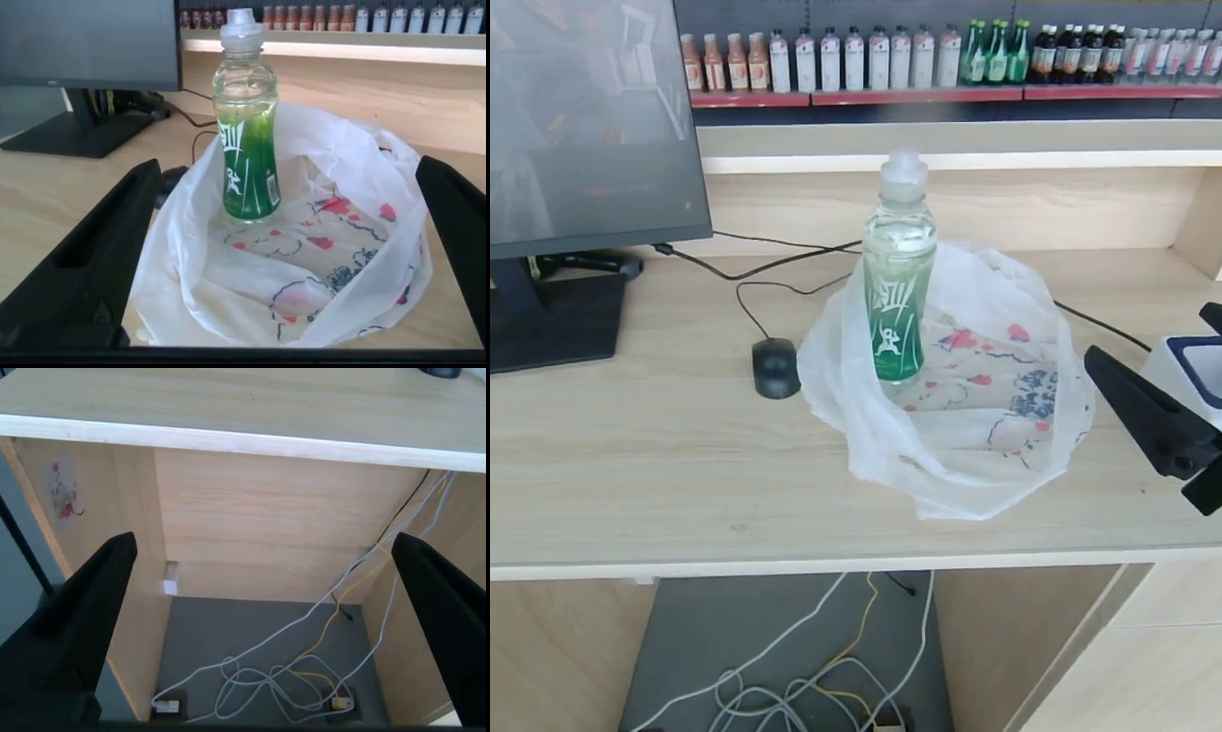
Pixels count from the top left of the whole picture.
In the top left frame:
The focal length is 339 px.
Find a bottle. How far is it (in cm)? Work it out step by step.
Location: (247, 131)
Endpoints: (217, 119), (274, 113)
Size in pixels = sqrt((274 - 217)^2 + (119 - 113)^2) = 57 px
Actual size: about 5.8 cm
Depth = focal length * actual size / size in pixels = 339 * 5.8 / 57 = 34.5 cm
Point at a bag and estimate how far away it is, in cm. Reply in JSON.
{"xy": [350, 263], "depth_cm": 34.9}
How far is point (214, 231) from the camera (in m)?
0.377
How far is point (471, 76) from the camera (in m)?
0.499
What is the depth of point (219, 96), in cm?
32.3
